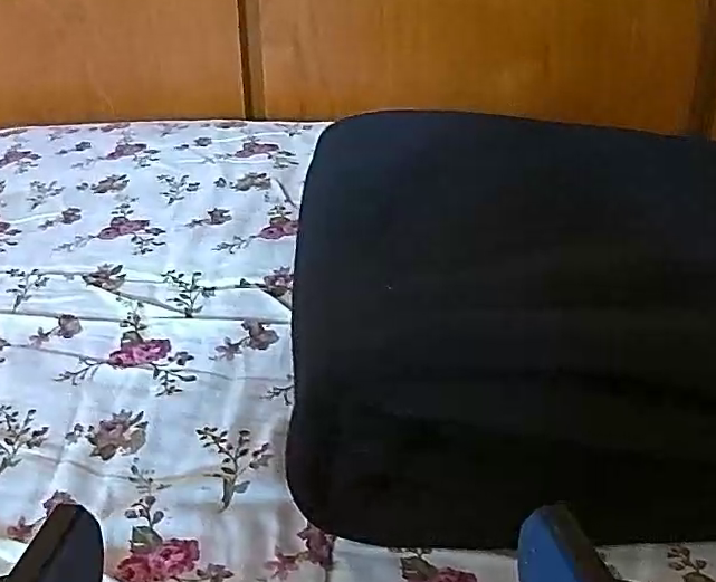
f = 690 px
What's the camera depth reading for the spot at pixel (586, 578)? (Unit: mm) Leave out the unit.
85
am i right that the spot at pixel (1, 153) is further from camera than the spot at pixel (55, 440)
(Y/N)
Y
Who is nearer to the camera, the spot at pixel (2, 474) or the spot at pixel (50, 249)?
spot at pixel (2, 474)
